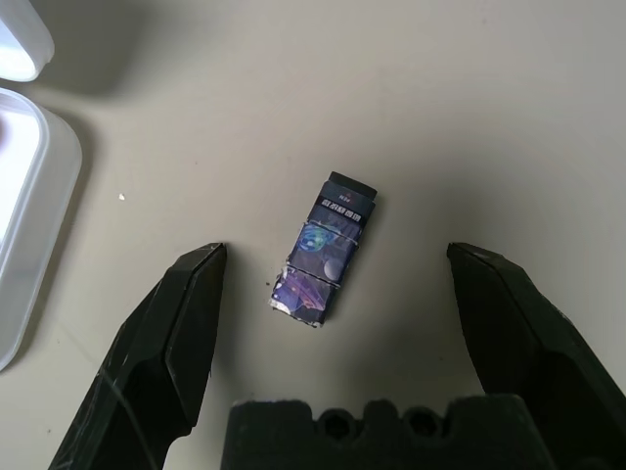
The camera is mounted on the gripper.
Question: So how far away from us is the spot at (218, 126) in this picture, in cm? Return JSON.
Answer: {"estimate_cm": 12.1}

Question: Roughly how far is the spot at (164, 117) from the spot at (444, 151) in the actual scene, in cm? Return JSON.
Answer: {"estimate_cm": 8.8}

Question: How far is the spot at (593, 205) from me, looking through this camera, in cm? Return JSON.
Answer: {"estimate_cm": 11.4}

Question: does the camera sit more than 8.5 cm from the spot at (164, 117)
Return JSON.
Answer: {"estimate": true}

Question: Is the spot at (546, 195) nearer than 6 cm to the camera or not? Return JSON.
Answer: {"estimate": false}

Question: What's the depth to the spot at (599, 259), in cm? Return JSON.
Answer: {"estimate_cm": 11.2}

